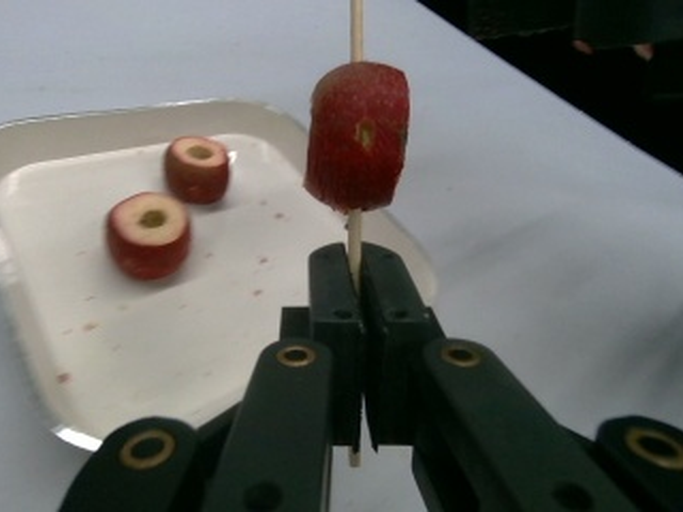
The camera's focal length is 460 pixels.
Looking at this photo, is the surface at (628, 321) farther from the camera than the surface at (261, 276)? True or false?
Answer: true
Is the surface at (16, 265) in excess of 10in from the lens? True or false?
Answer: false
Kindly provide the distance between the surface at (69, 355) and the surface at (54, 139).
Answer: 4.0in
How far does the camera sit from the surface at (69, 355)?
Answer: 5.4in
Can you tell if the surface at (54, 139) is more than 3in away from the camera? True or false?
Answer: true
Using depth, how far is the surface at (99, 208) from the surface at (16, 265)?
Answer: 1.6in
